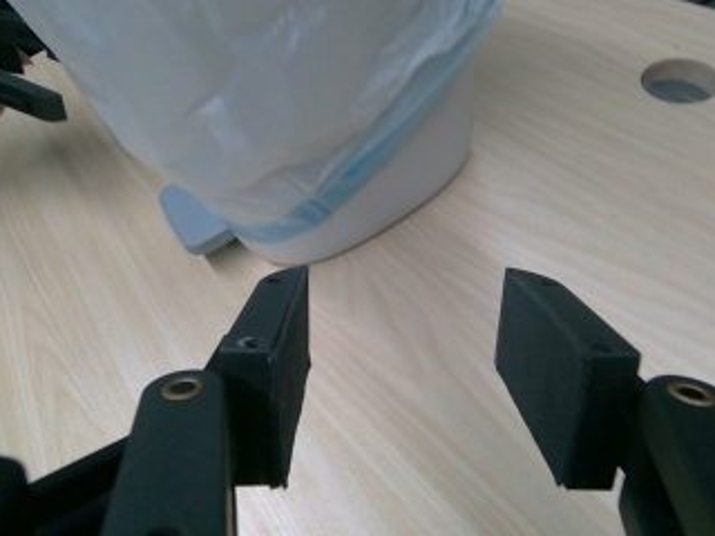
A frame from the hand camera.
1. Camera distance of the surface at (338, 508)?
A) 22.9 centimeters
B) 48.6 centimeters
A
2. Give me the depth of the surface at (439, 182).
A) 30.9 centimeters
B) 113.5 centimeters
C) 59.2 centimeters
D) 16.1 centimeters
A
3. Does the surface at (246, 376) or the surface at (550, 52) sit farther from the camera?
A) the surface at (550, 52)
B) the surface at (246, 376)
A
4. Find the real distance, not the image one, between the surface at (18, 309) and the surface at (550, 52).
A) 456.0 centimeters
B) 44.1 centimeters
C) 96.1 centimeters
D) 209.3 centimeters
B
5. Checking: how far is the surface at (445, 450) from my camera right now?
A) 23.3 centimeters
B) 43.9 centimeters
A
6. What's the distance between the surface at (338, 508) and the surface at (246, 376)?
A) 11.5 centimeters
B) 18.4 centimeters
B
